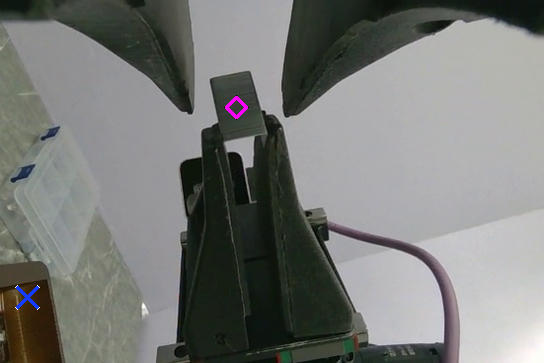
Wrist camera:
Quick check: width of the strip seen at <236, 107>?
about 0.5 inches
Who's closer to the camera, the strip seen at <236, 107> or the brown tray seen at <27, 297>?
the strip
